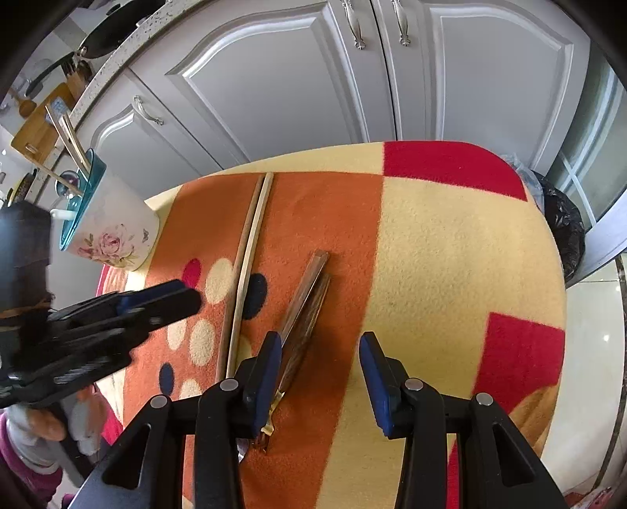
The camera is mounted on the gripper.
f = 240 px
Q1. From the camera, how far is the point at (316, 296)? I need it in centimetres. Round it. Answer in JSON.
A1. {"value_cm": 16}

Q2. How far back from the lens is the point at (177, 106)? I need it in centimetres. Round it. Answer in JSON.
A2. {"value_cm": 35}

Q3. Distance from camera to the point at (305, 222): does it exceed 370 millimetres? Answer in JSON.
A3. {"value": false}

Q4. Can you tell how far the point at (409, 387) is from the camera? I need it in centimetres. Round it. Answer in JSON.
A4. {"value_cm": 8}

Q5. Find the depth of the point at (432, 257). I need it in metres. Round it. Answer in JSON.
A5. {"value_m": 0.15}

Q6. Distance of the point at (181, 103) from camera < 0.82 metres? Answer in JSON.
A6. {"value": true}

